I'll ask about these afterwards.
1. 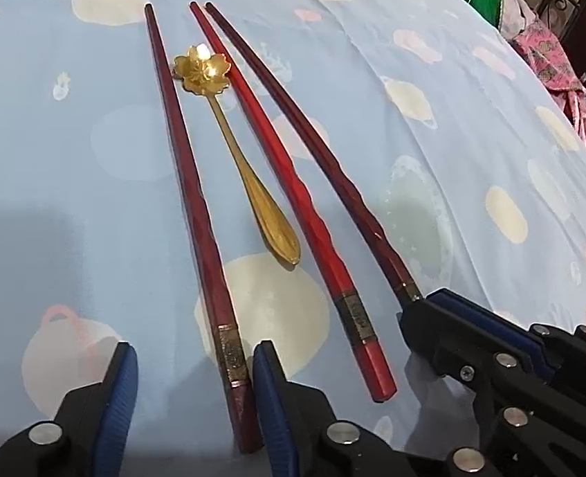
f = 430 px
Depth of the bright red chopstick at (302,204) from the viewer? About 6.6 in.
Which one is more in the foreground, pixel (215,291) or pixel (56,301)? Pixel (56,301).
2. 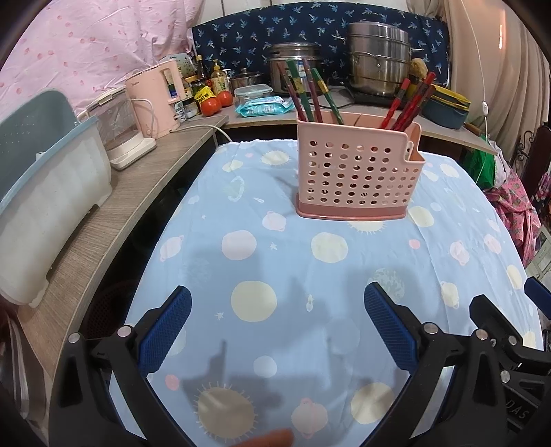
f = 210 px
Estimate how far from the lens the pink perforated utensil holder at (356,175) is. About 10.2 in.
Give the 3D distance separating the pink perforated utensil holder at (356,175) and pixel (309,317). About 7.3 in.
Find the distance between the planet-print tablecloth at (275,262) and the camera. About 10.5 in.
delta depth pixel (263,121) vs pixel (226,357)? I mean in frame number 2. About 16.8 in.
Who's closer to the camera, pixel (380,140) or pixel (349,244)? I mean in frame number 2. Pixel (380,140).
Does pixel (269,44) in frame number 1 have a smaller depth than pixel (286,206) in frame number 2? Yep.
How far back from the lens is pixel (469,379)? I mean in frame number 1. About 4.8 in.
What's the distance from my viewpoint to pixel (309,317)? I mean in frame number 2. About 8.4 in.
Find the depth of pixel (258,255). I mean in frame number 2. About 10.8 in.
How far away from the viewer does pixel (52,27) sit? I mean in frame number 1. About 7.3 in.
